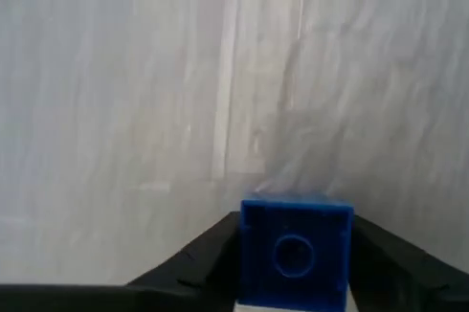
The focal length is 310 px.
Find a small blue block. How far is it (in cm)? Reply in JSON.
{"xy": [295, 228], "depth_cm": 8.5}
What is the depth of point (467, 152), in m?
0.101
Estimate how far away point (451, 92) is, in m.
0.100
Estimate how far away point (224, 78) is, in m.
0.109
